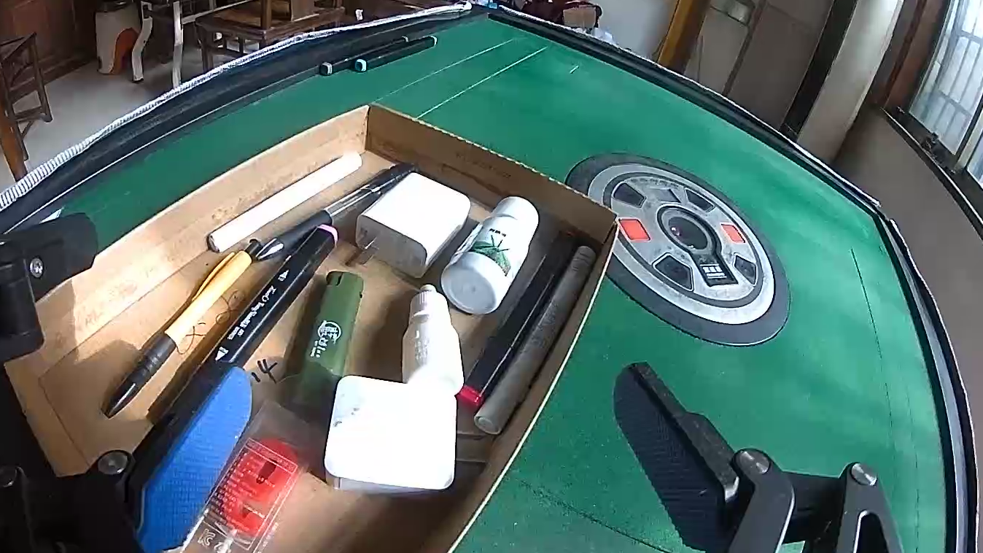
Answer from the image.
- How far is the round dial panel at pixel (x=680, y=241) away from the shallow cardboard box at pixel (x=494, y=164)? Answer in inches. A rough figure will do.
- ~7 in.
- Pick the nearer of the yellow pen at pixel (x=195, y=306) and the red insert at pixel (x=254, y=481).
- The red insert.
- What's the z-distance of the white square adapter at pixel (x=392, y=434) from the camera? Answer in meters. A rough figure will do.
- ~0.16 m.
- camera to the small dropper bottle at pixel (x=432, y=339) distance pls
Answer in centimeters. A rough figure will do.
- ~20 cm.
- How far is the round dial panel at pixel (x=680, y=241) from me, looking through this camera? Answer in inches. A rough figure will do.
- ~13 in.
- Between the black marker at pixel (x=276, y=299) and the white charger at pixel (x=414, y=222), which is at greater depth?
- The white charger.
